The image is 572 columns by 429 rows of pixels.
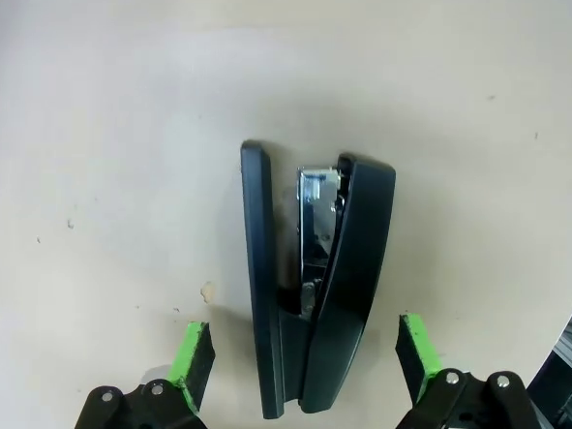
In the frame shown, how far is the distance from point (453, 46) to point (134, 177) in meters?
0.16

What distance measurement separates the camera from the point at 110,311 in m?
0.16

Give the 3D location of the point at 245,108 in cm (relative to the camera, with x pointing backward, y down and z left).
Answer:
(-14.2, -4.4, 1.7)

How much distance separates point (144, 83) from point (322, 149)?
0.08 metres

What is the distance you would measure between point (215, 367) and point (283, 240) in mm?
81

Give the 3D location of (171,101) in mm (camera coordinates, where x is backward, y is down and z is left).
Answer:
(-141, -49, 49)

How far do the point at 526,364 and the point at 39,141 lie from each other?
310 mm

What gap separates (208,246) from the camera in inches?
6.11

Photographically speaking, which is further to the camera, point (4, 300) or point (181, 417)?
point (4, 300)

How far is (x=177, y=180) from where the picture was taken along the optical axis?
14.8 centimetres

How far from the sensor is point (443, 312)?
163mm

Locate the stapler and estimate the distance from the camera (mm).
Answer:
(312, 277), 133 mm

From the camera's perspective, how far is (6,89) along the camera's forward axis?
0.14 meters

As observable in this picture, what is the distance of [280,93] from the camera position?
0.460ft

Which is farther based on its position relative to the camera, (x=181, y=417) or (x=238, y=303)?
(x=238, y=303)

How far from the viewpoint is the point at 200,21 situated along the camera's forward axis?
5.22 inches

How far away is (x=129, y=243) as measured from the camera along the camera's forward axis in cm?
15.5
